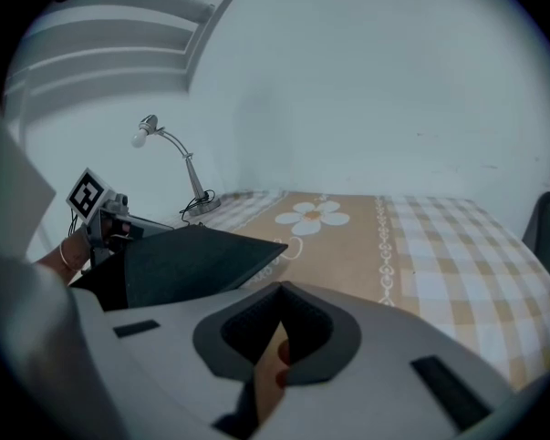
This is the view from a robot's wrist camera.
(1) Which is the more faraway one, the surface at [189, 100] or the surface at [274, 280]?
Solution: surface at [189, 100]
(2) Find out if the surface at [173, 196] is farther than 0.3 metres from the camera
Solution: yes
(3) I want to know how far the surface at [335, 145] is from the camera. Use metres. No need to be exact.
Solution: 0.37
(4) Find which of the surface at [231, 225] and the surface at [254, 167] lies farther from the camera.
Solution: surface at [254, 167]
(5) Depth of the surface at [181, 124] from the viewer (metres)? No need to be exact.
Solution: 0.61
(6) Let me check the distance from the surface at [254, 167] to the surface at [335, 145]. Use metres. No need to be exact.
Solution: 0.35
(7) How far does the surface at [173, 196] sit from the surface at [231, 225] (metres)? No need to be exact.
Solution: 0.54
